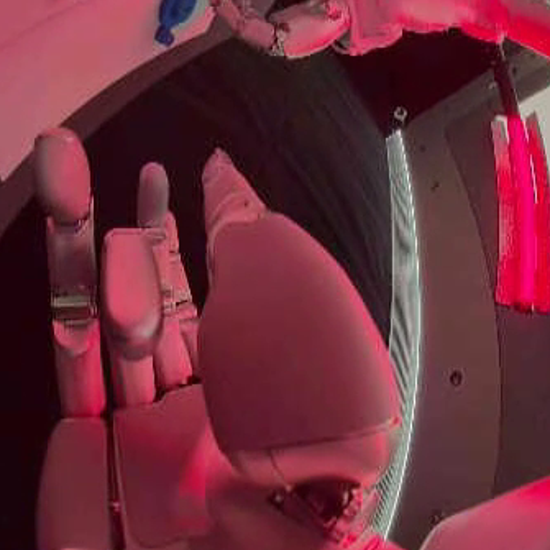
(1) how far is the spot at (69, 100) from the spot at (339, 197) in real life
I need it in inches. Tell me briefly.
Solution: Straight-line distance, the spot at (339, 197) to the spot at (69, 100): 55.0 inches.
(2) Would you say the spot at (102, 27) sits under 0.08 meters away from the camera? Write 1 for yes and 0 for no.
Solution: 0
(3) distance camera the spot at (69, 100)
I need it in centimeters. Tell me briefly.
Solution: The distance from the camera to the spot at (69, 100) is 12.7 centimeters.
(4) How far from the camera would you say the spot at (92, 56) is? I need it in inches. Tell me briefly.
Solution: The estimated depth of the spot at (92, 56) from the camera is 4.7 inches.
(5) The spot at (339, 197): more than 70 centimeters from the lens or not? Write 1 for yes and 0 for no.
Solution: 1
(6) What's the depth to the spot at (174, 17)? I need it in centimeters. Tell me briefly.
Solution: Along the camera's viewing axis, the spot at (174, 17) is 17.5 centimeters out.
